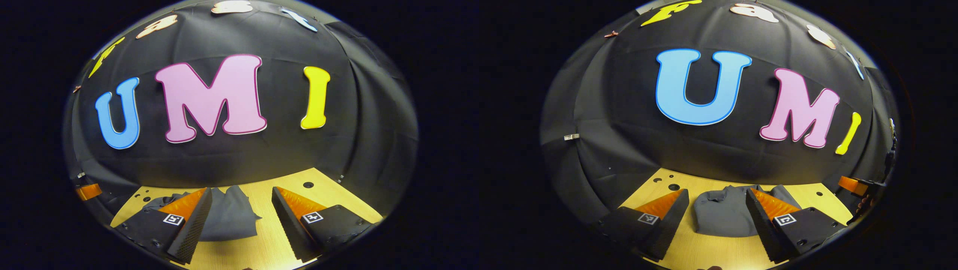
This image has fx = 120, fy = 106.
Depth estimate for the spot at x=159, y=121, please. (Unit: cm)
34.8 centimeters

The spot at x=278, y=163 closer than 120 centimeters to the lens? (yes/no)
Yes

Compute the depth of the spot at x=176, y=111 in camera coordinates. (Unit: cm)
34.7 centimeters

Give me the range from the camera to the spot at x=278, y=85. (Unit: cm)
38.0 centimeters

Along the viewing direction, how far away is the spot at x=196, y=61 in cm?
29.5 centimeters

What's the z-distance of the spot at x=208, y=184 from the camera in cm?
52.7 centimeters

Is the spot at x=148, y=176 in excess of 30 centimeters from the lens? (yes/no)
Yes

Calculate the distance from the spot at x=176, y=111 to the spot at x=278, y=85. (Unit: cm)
36.5 centimeters

